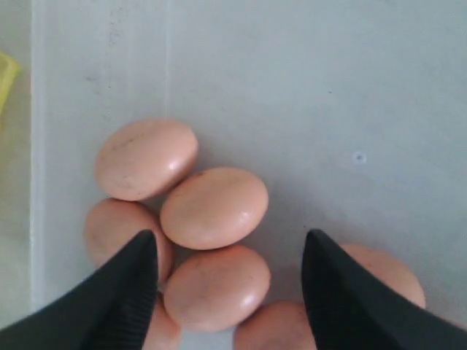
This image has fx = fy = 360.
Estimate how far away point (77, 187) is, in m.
0.237
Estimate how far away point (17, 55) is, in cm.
23.7
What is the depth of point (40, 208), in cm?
24.3
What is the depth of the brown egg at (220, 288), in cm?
17.2
